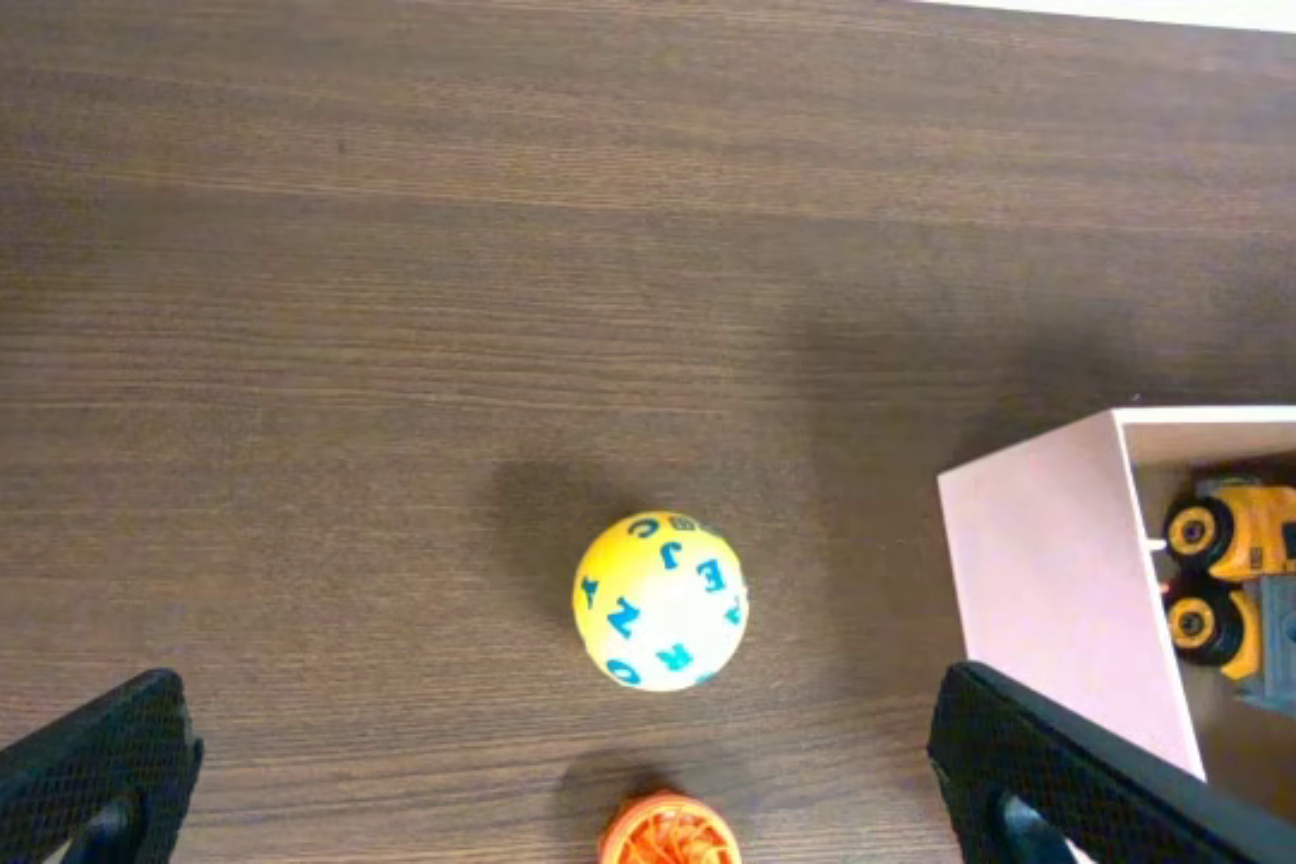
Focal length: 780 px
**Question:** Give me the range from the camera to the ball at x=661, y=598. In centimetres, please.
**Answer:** About 27.1 centimetres.

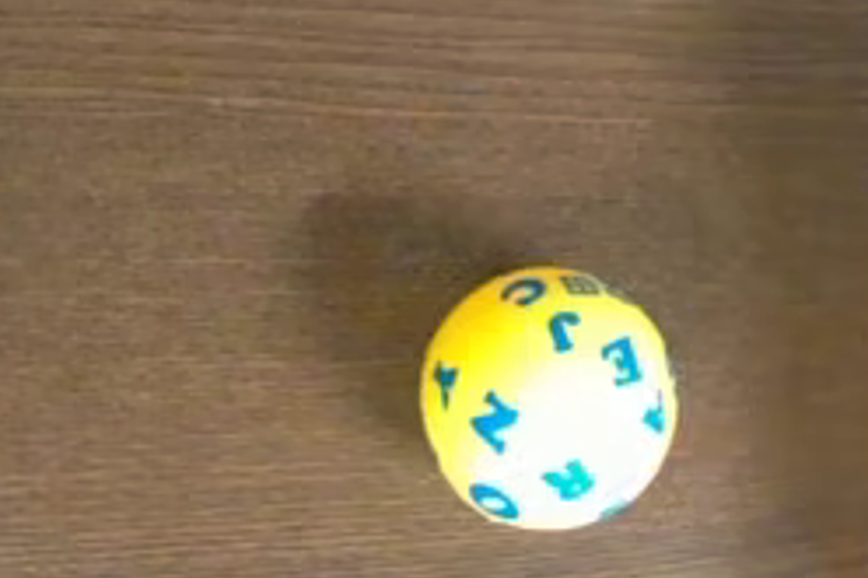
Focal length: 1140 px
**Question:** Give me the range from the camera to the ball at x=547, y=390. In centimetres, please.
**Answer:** About 27.0 centimetres.

